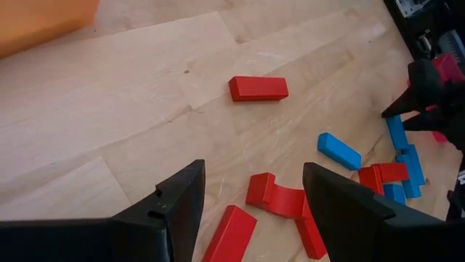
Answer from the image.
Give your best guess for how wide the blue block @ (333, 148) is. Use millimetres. 28
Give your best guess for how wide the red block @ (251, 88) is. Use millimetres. 27
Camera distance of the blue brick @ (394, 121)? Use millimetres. 436
